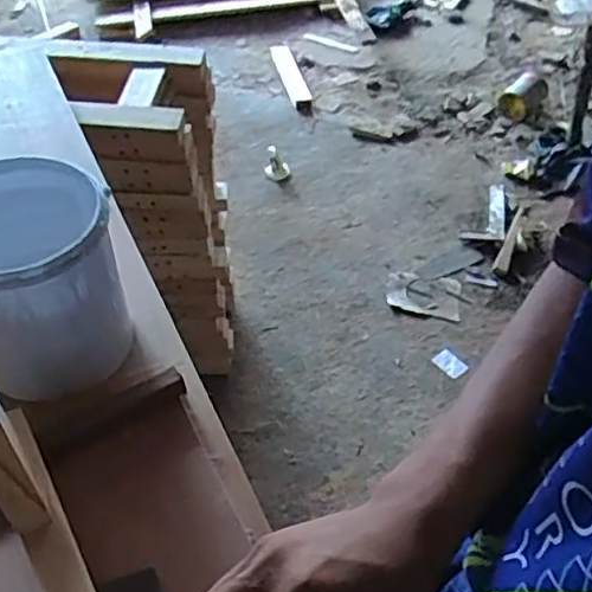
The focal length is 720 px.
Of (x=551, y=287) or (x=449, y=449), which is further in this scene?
(x=551, y=287)

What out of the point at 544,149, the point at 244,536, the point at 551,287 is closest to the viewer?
the point at 551,287

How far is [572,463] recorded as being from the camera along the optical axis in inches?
11.52

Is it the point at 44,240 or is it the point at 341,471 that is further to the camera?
the point at 341,471

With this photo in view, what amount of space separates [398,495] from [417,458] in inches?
1.14

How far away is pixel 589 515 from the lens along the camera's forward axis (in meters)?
0.284

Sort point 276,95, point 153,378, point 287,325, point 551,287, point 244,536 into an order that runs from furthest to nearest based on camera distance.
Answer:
1. point 276,95
2. point 287,325
3. point 153,378
4. point 244,536
5. point 551,287

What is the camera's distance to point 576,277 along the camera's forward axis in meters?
0.433

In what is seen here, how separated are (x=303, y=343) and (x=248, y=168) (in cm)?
78.8

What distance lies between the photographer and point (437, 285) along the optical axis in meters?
2.057

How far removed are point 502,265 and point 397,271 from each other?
0.314 meters

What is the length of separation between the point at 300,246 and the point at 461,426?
1.754 metres

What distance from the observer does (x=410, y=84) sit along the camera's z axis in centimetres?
278.3

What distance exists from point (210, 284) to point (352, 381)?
472 mm

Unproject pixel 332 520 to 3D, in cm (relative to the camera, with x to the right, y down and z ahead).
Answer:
(1.9, 11.8, 37.2)

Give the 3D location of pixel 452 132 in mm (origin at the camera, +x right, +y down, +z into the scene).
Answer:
(554, -577, 2593)

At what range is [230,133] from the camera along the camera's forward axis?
2608 millimetres

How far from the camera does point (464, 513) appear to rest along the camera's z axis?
374mm

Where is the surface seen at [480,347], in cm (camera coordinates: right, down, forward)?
(48.6, 13.7, 190.3)

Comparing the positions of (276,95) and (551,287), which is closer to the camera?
(551,287)

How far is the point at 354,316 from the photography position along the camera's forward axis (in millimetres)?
1957

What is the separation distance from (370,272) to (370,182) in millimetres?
420

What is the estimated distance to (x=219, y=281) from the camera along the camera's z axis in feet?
5.210
